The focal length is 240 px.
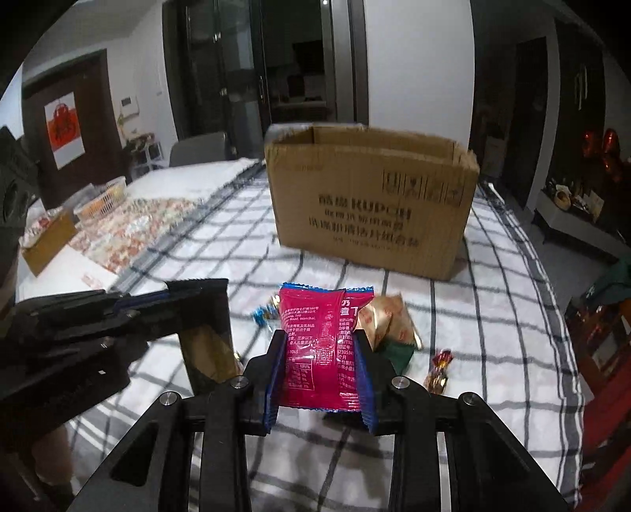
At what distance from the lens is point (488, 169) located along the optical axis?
2510mm

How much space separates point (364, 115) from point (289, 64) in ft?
9.125

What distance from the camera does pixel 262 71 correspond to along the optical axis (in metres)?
1.168

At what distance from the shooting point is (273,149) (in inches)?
9.45

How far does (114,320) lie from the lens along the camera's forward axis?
7.5cm

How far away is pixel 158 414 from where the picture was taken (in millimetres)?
55

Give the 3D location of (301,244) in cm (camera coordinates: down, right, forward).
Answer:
(-3.6, -2.3, 32.2)

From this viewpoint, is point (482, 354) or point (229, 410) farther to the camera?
point (482, 354)

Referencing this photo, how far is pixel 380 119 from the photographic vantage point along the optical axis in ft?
3.744

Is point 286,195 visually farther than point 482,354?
Yes

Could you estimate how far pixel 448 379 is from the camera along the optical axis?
188 mm

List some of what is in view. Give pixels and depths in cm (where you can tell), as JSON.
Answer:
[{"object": "basket", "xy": [105, 199]}, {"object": "cardboard box", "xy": [370, 208], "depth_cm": 24.8}, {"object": "checked table", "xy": [492, 275], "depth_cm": 27.9}]

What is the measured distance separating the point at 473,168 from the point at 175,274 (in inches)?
15.79

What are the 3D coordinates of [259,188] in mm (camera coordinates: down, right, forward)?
(-192, -138, 530)

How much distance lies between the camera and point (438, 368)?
183mm

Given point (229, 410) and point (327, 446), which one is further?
point (327, 446)

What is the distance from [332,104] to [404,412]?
1.760 metres

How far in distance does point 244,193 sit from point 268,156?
29.7 centimetres
